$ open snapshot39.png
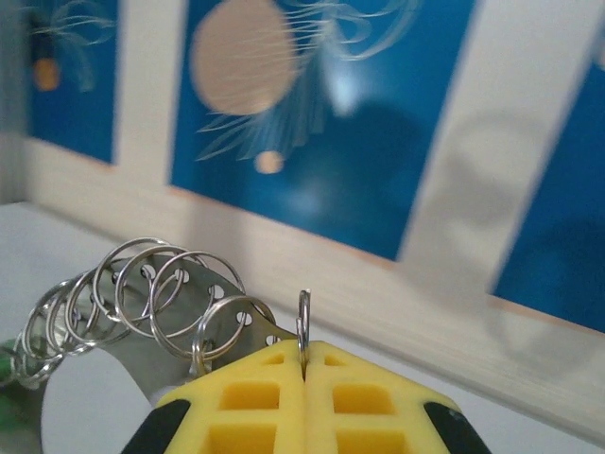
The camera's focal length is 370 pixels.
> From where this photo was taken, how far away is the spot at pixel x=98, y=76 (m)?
0.659
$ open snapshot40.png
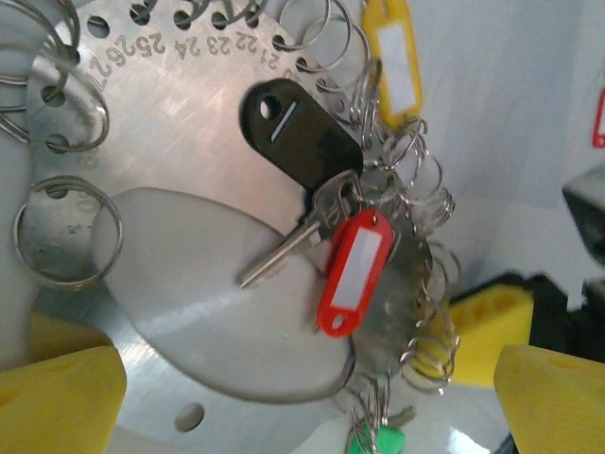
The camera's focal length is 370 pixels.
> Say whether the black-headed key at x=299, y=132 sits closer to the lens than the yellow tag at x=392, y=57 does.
Yes
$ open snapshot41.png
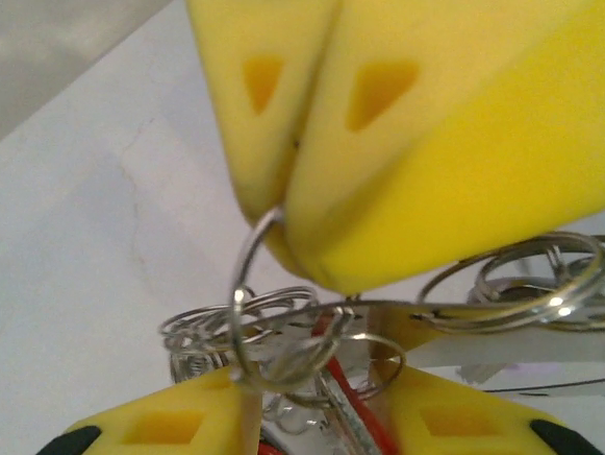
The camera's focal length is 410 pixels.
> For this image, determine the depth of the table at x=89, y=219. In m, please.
0.339
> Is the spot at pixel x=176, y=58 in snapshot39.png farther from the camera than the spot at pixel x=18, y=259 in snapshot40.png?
Yes
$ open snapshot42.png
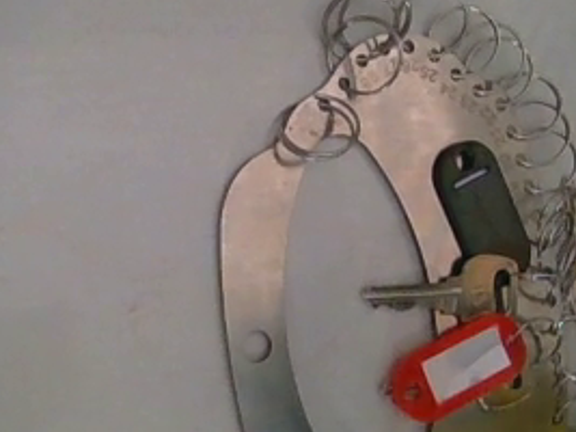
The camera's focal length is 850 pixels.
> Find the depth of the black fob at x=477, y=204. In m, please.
0.278
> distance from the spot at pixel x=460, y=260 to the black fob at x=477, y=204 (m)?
0.019
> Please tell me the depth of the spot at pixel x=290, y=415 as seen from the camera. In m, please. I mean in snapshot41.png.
0.185
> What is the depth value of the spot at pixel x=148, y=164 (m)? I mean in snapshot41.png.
0.367
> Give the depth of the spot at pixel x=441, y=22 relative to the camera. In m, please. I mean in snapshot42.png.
0.282
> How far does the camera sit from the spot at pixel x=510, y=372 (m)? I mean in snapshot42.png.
0.281
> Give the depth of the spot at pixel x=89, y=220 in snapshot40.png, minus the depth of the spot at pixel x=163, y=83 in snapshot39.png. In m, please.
-0.524
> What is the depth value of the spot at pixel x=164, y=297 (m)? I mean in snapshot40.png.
0.102
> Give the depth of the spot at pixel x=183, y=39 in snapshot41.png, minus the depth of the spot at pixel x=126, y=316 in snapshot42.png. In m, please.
0.313
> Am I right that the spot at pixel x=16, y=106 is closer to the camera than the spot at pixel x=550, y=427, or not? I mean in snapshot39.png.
No
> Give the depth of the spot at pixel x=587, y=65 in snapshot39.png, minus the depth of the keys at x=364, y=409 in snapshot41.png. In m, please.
0.324
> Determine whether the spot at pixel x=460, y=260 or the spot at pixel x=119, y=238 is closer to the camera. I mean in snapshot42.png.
spot at pixel x=119, y=238
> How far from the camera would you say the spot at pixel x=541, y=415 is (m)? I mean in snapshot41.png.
0.065
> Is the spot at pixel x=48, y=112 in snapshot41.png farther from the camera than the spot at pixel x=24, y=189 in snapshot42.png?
Yes
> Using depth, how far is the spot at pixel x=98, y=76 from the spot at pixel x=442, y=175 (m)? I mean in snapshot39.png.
0.610
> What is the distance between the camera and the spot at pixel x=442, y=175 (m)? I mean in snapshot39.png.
0.481
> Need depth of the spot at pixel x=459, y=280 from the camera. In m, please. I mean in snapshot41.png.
0.207
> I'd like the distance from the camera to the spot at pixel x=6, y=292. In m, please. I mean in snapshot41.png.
0.311
